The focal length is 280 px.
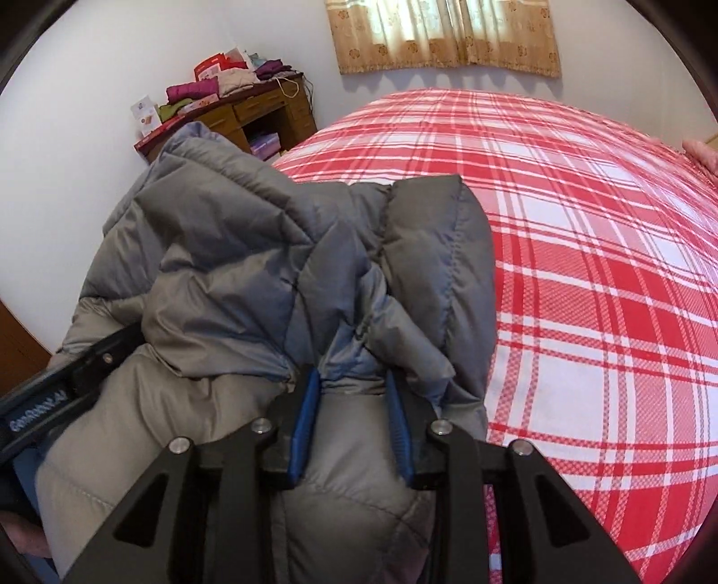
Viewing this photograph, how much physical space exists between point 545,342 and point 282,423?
0.393ft

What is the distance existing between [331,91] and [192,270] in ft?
6.924

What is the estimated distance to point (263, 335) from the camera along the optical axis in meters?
0.116

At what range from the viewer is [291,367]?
0.111 meters

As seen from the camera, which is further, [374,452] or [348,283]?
[348,283]

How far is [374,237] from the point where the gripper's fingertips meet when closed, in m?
0.071

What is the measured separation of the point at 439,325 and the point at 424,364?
16 mm

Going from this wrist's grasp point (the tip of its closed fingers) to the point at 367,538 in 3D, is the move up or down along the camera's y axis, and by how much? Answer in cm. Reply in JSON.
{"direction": "down", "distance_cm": 3.6}

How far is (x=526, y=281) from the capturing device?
5.19 inches

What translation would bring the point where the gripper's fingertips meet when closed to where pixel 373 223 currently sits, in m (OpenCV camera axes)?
(0.010, -0.079, 0.008)

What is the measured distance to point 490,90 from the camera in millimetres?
1168

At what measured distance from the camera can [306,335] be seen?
11.5 cm

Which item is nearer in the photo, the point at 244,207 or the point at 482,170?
the point at 244,207

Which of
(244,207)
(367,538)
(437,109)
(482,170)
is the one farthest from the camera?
(437,109)

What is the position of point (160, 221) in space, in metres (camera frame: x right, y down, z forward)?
(-0.106, -0.047, 0.121)

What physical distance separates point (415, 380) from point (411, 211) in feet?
0.257

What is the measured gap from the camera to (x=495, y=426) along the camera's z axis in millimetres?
91

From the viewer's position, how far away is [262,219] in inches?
4.34

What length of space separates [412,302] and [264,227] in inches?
2.76

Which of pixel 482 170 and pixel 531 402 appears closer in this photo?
pixel 531 402

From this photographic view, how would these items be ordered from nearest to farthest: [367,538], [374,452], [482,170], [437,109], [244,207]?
[367,538] < [374,452] < [244,207] < [482,170] < [437,109]

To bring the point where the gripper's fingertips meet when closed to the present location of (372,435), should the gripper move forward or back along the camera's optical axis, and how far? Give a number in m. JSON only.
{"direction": "back", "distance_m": 0.039}

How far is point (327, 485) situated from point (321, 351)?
5.5 cm

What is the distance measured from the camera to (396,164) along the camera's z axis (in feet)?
0.866

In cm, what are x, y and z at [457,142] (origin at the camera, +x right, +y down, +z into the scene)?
(14.0, -21.5, 29.4)

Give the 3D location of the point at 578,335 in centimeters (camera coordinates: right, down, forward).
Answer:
(11.5, 1.5, 10.3)

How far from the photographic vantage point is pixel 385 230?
0.133 meters
